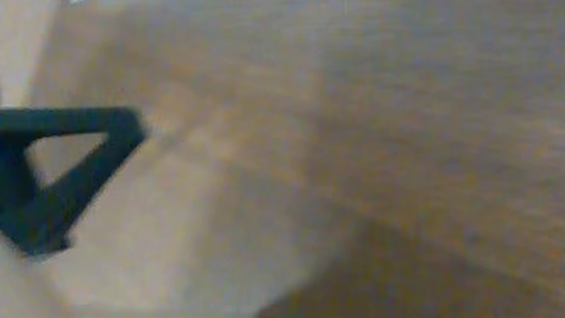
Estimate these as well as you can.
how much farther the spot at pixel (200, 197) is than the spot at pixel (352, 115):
9.6 cm
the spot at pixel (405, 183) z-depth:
24.4 cm
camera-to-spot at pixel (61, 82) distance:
69.2 cm
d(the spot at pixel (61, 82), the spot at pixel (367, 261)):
55.7 cm
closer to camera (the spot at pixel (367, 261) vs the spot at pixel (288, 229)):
The spot at pixel (367, 261)
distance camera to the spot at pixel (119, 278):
43.7 cm
